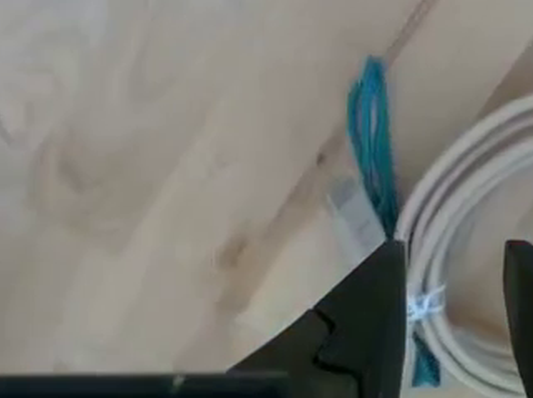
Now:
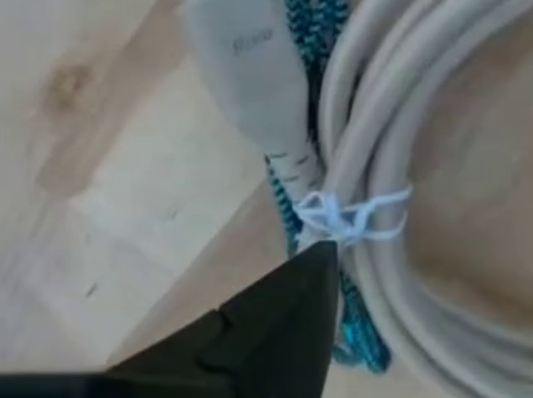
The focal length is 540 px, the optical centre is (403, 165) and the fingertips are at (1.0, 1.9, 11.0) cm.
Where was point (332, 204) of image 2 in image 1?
[406, 297]
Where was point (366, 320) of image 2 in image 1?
[429, 358]
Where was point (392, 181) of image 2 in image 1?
[438, 279]
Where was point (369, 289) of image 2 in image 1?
[432, 341]
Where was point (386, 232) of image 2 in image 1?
[437, 307]
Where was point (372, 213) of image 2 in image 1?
[431, 299]
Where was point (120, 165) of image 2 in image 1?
[267, 290]
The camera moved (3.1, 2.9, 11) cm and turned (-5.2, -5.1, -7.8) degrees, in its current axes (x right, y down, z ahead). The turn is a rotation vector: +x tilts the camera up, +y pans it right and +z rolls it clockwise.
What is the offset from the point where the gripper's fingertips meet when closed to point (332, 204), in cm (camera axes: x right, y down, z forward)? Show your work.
Match in image 1: (406, 297)
Lens distortion: small
Corrected for the turn = (406, 297) rotated by (5.2, 5.1, 7.8) degrees = (439, 249)
Parallax in x = 439 - 332 = 107 px
Pixels from centre = 439 - 403 = 36 px
Depth = (focal length · move right - pixels from centre · move ahead) / parallax = (540 · 3.1 - 36 · 11) / 107 = (1674 - 396) / 107 = 1278 / 107 = 11.9 cm
Right of the camera = (x - centre x) · depth / focal length = (332 - 403) · 11.9 / 540 = -1.6 cm
Down from the camera = (y - centre y) · depth / focal length = (204 - 165) · 11.9 / 540 = 0.9 cm
From the fingertips = (right, down, depth) - fingertips = (-1.6, 0.9, 11.9) - (1.0, 1.9, 11.0) = (-2.6, -1.0, 0.9) cm
Is that point where the fingertips would close? maybe
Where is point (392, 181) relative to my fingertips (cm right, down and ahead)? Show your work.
Match in image 1: (438, 279)
Lens distortion: small
Corrected for the turn = (438, 279) rotated by (5.2, 5.1, 7.8) degrees = (473, 236)
Parallax in x = 473 - 392 = 81 px
Pixels from centre = 473 - 403 = 70 px
Depth = (focal length · move right - pixels from centre · move ahead) / parallax = (540 · 3.1 - 70 · 11) / 81 = (1674 - 770) / 81 = 904 / 81 = 11.2 cm
Right of the camera = (x - centre x) · depth / focal length = (392 - 403) · 11.2 / 540 = -0.2 cm
Down from the camera = (y - centre y) · depth / focal length = (181 - 165) · 11.2 / 540 = 0.3 cm
From the fingertips = (right, down, depth) - fingertips = (-0.2, 0.3, 11.2) - (1.0, 1.9, 11.0) = (-1.2, -1.6, 0.2) cm
Is that point where the fingertips would close? maybe
